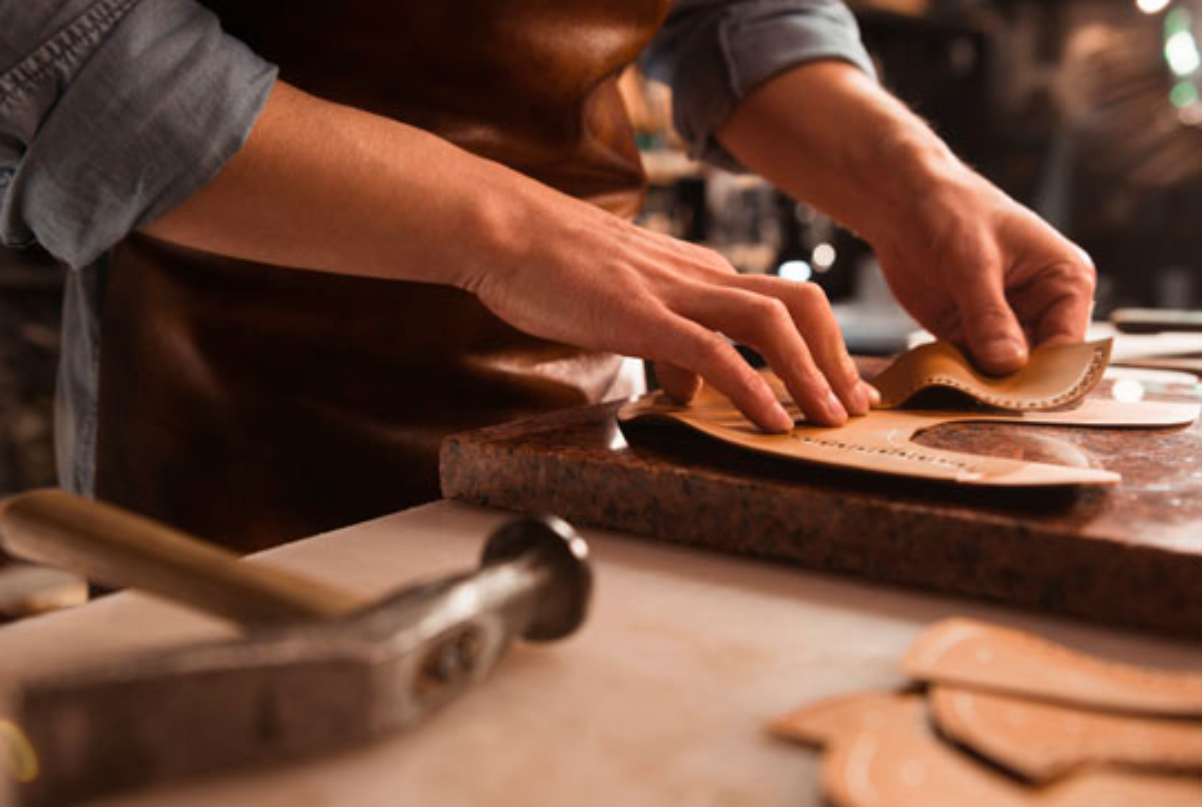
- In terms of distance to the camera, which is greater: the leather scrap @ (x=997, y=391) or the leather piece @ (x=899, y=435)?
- the leather scrap
